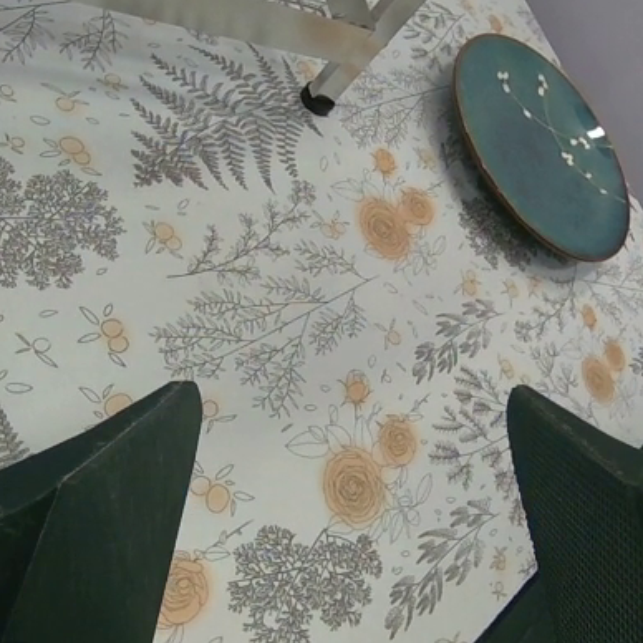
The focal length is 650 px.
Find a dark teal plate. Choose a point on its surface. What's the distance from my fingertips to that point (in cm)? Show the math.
Where the fingertips would meet: pixel (348, 399), depth ≈ 14.9 cm
Dark teal plate: pixel (542, 149), depth ≈ 57.1 cm
Ahead = object depth - fingertip depth = 57.1 - 14.9 = 42.2 cm
Right of the fingertips ≈ 16.7 cm
Down from the fingertips ≈ -16.9 cm
Total distance = √(ahead² + right² + down²) = √(42.2² + 16.7² + (-16.9)²) = 48.4 cm
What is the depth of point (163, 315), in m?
0.314
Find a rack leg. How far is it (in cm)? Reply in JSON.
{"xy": [352, 33], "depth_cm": 36.6}
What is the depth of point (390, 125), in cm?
47.3
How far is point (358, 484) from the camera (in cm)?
34.5
